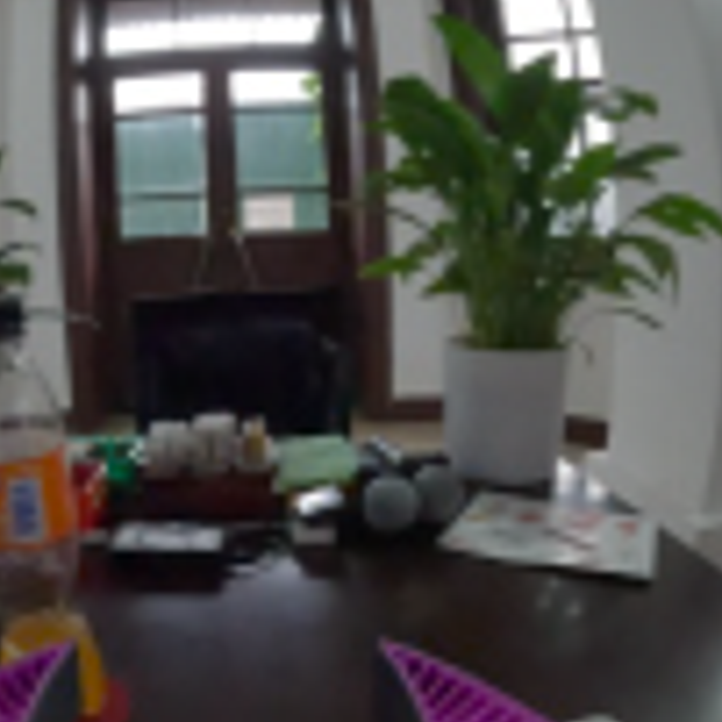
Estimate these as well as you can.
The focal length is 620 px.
Q1. I want to know how far the dark wooden door at column 218, row 167 is from the camera. Use cm. Tell me briefly.
A1. Its depth is about 414.5 cm.

Q2. Please tell me the depth of the dark tabletop at column 239, row 682 as seen from the camera. Use cm. Tell me briefly.
A2. About 36.8 cm.

Q3. Need depth of the spot at column 539, row 554 from the camera. Use cm. Tell me briefly.
A3. The spot at column 539, row 554 sits about 55.6 cm away.

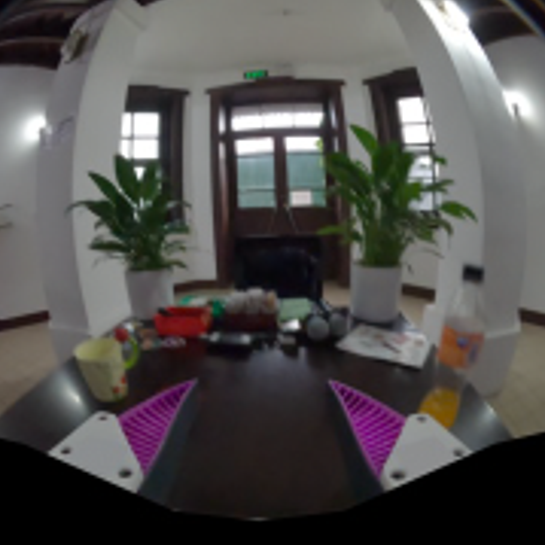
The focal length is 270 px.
Q4. I want to know how far the spot at column 257, row 214 is from the camera. Use cm. Tell me briefly.
A4. Its depth is about 453.7 cm.

Q5. Please tell me the depth of the spot at column 360, row 65 as seen from the camera. Use cm. Tell me briefly.
A5. About 299.5 cm.

Q6. Need depth of the spot at column 156, row 77 from the camera. Use cm. Tell me briefly.
A6. The spot at column 156, row 77 sits about 302.2 cm away.

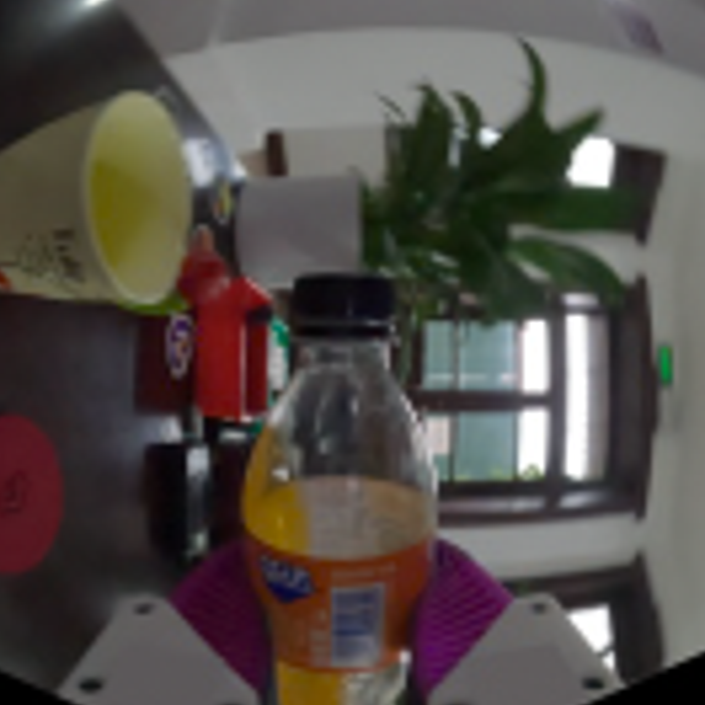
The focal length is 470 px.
Q7. I want to know how far the spot at column 632, row 152 is from the camera. Use cm. Tell me briefly.
A7. Its depth is about 340.1 cm.

Q8. Please tell me the depth of the spot at column 461, row 360 as seen from the camera. Use cm. Tell me briefly.
A8. About 433.0 cm.

Q9. Need depth of the bottle at column 344, row 531 from the camera. Use cm. Tell me briefly.
A9. The bottle at column 344, row 531 sits about 10.0 cm away.

